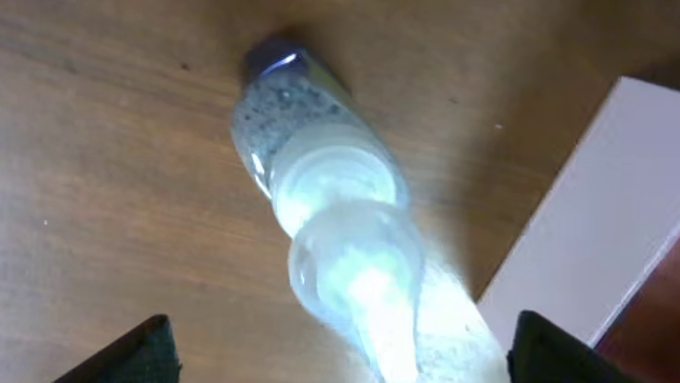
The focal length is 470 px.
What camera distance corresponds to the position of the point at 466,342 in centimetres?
36.4

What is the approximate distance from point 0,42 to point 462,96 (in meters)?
0.247

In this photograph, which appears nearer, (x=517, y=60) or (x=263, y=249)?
(x=517, y=60)

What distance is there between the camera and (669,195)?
23.3cm

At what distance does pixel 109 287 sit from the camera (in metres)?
0.296

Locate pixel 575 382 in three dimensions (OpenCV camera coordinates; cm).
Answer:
(3.6, 3.0, 7.2)

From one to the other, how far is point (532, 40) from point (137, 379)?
0.267 meters

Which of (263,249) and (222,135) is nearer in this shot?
(222,135)

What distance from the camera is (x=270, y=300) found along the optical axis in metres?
0.319

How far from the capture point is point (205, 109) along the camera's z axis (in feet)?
0.841

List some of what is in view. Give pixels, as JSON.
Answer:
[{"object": "clear bottle", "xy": [317, 180]}]

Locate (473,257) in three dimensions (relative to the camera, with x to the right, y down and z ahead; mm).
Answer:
(95, 47, 329)

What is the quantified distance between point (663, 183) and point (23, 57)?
335 millimetres

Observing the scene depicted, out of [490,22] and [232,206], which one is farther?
[232,206]

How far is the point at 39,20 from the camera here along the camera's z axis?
226 millimetres

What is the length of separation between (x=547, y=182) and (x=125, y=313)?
0.962ft

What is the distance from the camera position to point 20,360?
1.013ft

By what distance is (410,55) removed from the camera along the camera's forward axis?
0.260 m
